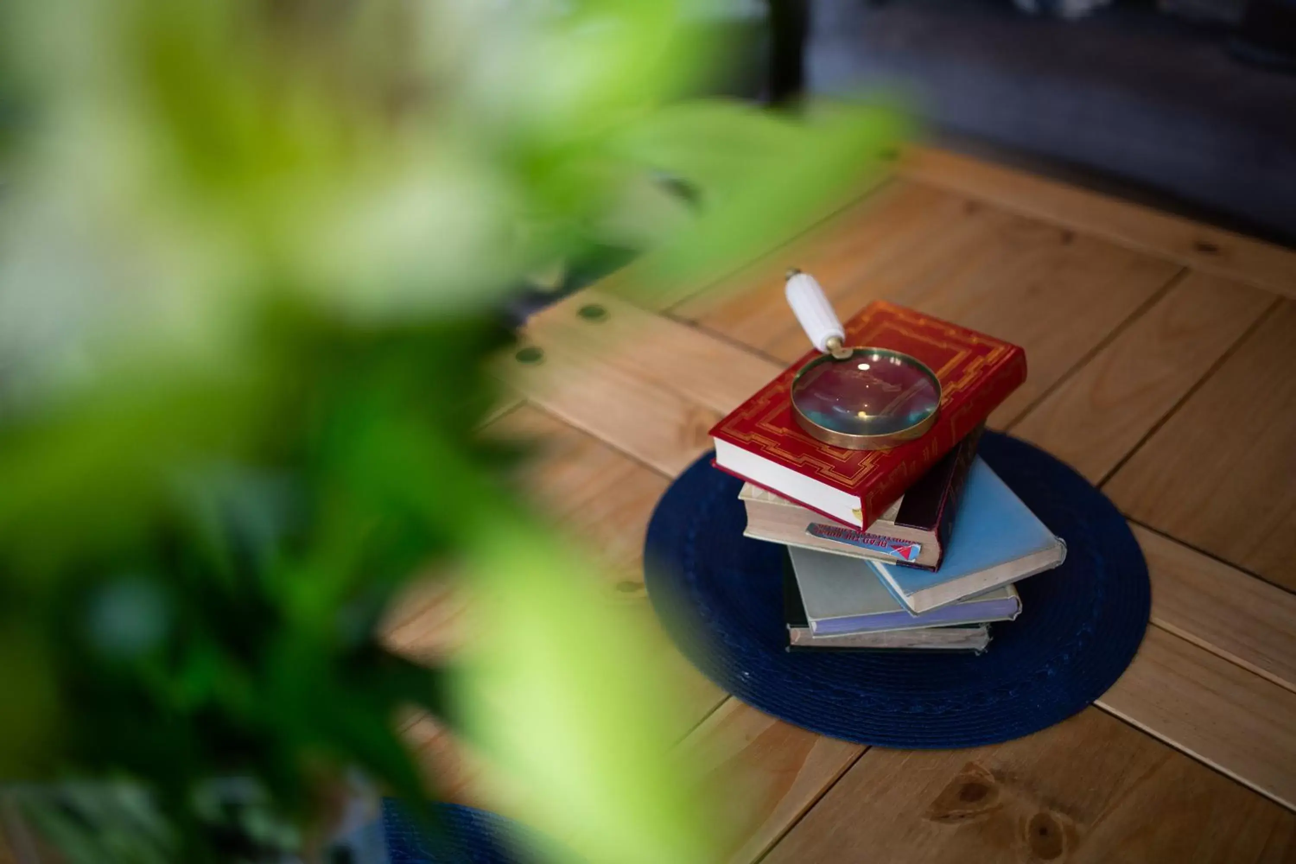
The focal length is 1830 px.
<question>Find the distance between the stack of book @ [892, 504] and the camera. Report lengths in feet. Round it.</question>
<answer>4 ft</answer>
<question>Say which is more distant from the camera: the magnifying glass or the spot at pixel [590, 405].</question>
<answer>the spot at pixel [590, 405]</answer>
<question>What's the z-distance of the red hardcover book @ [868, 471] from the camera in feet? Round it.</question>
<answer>4 ft</answer>
